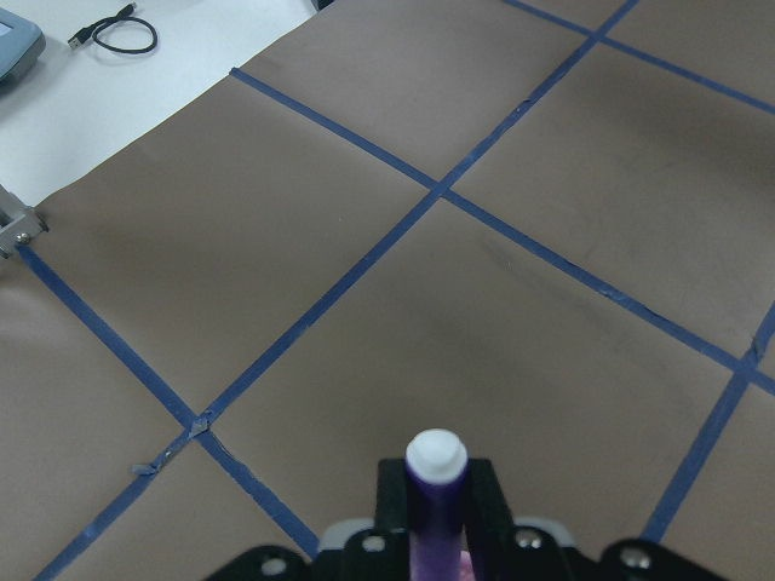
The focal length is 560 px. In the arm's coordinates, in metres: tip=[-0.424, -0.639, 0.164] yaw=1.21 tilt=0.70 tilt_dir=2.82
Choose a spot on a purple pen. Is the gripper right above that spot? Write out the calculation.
Purple pen: pixel (437, 456)
Where the gripper would land: (434, 494)
Gap right in the picture ~ 0.000 m
Gap up in the picture ~ 0.004 m
Picture right, in the arm's axes = (cos(yaw), sin(yaw)) = (cos(1.21), sin(1.21)) = (0.353, 0.936)
Picture up, in the arm's axes = (-sin(yaw), cos(yaw)) = (-0.936, 0.353)
Move = gap right * picture right + gap up * picture up = 0.000 * (0.353, 0.936) + 0.004 * (-0.936, 0.353) = (-0.004, 0.001) m
New position = tip + move = (-0.424, -0.639) + (-0.004, 0.001) = (-0.428, -0.638) m
Distance to move = sqrt((-0.004)**2 + 0.001**2) = 0.004 m
Lined up (within 0.02 m)? 0.004 < 0.02, so yes
